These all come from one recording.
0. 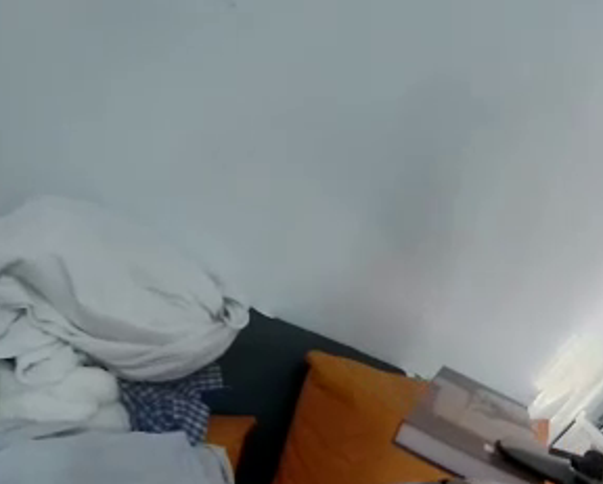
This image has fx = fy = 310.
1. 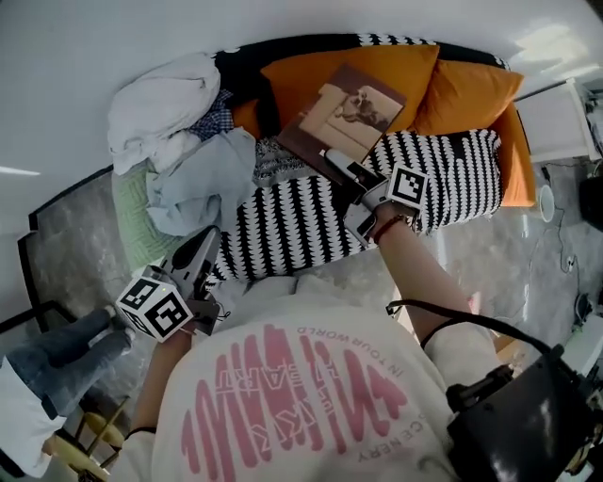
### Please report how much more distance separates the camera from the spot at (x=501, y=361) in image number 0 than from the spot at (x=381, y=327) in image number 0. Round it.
Around 0.13 m, I think.

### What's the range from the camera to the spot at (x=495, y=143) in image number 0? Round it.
It's roughly 0.53 m from the lens.

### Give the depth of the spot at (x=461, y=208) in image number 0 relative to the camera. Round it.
Roughly 0.56 m.

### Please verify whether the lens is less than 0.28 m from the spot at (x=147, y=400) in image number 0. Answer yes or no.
no

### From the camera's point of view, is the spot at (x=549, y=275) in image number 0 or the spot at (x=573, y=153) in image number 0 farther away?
The spot at (x=549, y=275) in image number 0 lies farther out.

